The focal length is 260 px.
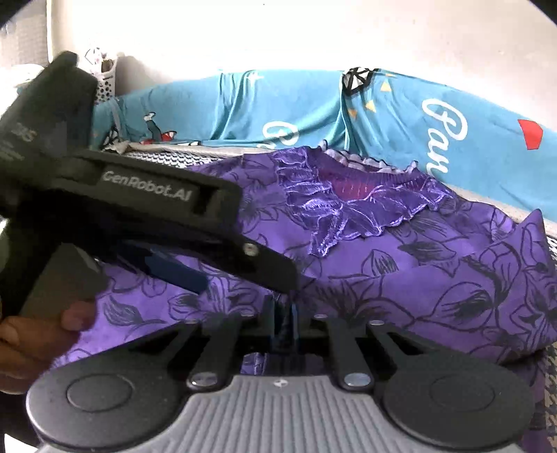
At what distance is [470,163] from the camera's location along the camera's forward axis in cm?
32.4

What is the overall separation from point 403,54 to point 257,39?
0.325 meters

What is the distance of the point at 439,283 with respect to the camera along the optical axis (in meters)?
0.203

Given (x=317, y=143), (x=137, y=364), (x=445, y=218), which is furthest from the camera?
(x=317, y=143)

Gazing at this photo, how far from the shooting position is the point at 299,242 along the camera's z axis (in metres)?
0.274

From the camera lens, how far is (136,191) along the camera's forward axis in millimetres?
70

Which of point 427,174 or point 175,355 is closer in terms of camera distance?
point 175,355

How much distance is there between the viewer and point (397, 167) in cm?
38.0

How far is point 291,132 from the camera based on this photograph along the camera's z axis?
1.467ft

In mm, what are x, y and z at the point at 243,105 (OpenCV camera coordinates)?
(-74, -278, 473)

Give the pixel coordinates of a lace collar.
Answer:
(352, 209)

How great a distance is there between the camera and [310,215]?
0.301m

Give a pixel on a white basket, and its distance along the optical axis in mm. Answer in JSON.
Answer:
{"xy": [104, 80], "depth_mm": 605}

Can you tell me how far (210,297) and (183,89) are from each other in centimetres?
54.2

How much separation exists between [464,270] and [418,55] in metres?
0.428

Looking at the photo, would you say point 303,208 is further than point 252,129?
No

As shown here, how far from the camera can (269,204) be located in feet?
1.079

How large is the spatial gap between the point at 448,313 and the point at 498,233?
16.1 cm

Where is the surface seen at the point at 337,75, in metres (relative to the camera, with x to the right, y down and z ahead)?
(0.100, -0.291, 0.382)

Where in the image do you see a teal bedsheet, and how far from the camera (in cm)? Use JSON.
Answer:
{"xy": [279, 105], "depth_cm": 44.4}
